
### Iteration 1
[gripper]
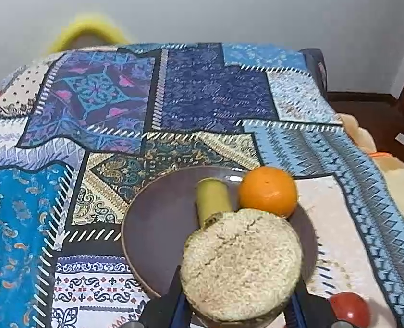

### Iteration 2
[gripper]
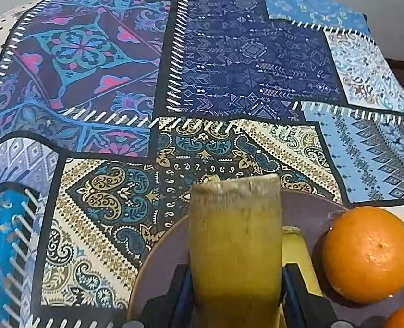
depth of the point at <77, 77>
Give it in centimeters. Estimated at 27.0 cm.
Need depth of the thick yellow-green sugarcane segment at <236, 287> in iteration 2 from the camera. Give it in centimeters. About 9.7 cm.
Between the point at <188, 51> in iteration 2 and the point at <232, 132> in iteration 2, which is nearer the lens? The point at <232, 132> in iteration 2, I think.
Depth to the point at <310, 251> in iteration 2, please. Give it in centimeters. About 18.3 cm from the camera.
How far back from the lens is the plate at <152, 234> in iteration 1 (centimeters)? The camera is 28.0 cm from the plate at <152, 234> in iteration 1.
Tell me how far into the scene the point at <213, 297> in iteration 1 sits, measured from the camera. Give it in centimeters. The depth is 9.3 cm.
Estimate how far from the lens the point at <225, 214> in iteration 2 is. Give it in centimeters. It's about 10.1 cm away.
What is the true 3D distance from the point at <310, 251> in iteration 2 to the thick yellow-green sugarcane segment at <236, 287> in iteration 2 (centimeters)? It's about 10.6 cm.
